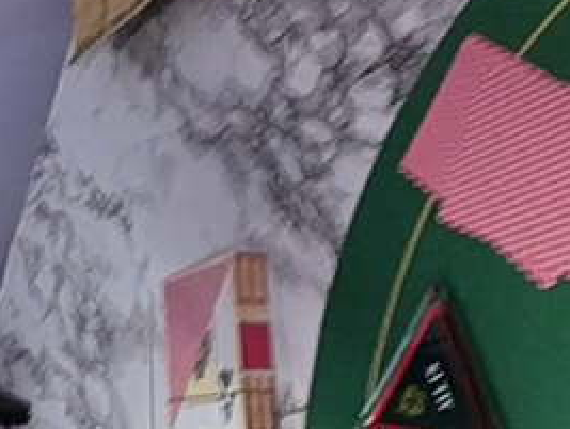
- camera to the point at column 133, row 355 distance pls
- 17.8 in or so.
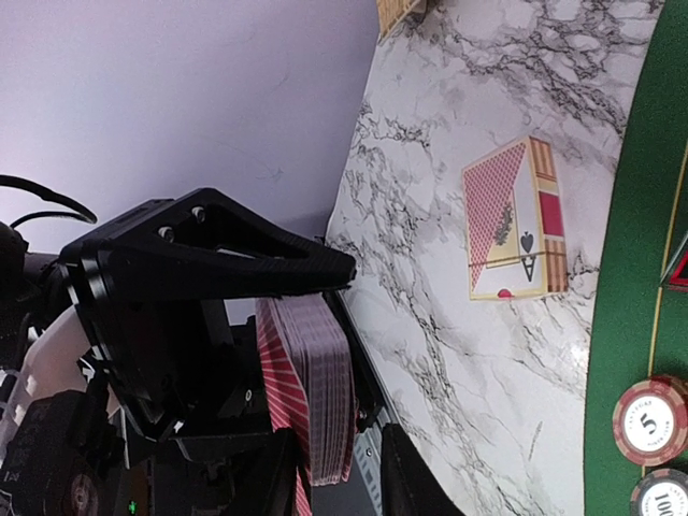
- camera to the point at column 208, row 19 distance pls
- 15.0 in or so.
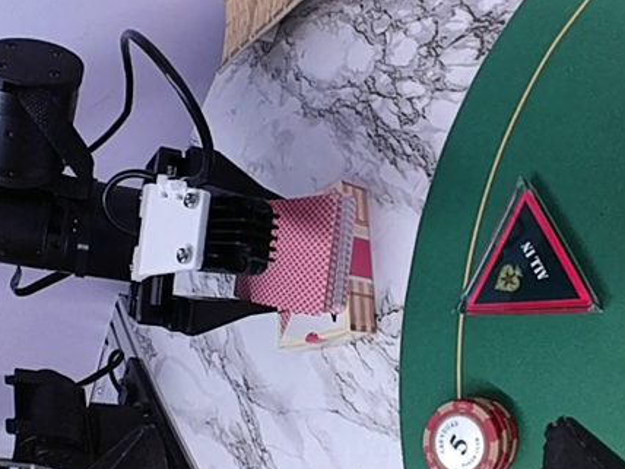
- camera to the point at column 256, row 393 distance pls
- 13.8 in or so.
